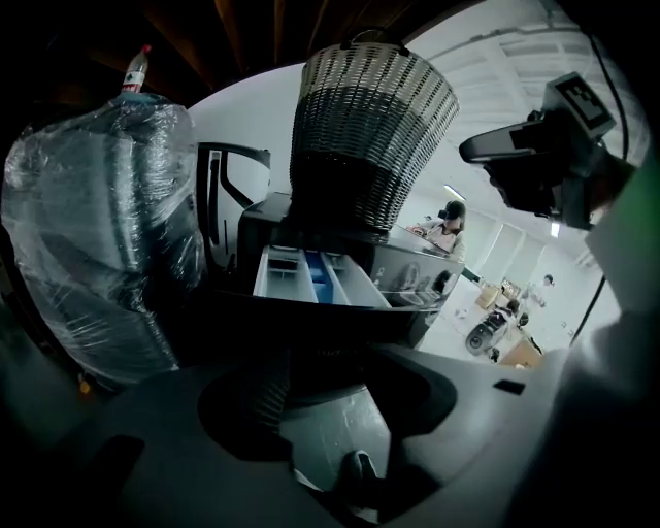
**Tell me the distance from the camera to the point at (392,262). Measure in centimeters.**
28.8 cm.

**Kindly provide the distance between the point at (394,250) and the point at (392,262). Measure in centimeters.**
2.5 cm.

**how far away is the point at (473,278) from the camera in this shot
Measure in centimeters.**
351.6 cm.

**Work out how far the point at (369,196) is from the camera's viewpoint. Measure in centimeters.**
32.9 cm.

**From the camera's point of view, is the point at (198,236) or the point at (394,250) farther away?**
The point at (198,236).

